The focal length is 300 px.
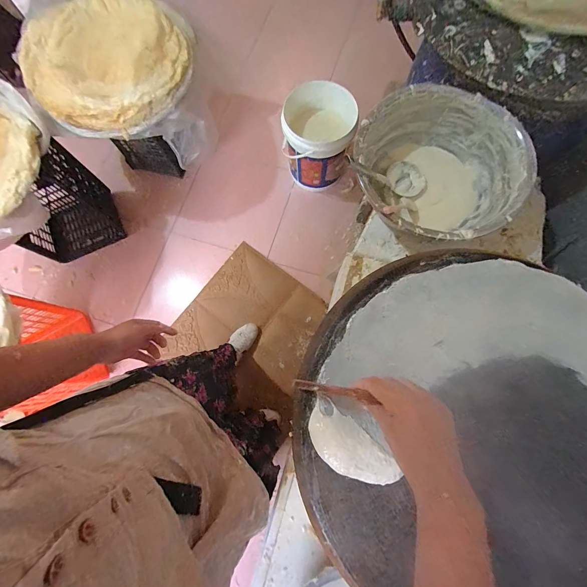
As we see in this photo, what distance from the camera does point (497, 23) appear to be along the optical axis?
66.5 centimetres

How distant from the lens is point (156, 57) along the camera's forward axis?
977 mm

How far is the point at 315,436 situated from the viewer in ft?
1.35

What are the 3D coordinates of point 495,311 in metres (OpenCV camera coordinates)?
(0.312, 0.028, 0.457)

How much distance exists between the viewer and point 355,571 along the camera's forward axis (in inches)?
15.44

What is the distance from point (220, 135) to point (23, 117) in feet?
2.33

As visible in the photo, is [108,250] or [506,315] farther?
[108,250]

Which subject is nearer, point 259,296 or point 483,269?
point 483,269

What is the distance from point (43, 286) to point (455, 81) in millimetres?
1717

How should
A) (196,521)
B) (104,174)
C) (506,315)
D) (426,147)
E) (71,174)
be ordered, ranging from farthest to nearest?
1. (104,174)
2. (71,174)
3. (426,147)
4. (506,315)
5. (196,521)

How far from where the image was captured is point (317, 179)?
4.504ft

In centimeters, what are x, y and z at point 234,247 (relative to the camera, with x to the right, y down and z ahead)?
(-29.1, -22.7, 144.5)

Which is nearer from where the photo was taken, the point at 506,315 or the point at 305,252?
the point at 506,315

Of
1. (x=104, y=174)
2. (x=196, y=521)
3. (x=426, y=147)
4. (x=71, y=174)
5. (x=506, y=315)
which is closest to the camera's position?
(x=196, y=521)

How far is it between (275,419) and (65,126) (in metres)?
1.30

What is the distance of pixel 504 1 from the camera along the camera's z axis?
656mm

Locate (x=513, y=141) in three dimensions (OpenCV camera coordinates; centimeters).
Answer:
(53.1, -36.7, 71.2)

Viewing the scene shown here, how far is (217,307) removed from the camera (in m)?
1.36

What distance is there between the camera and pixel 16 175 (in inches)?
36.30

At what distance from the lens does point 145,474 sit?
1.078 feet

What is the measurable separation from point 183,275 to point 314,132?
0.94 m

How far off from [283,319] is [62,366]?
935 mm

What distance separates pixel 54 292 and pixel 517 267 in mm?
1676
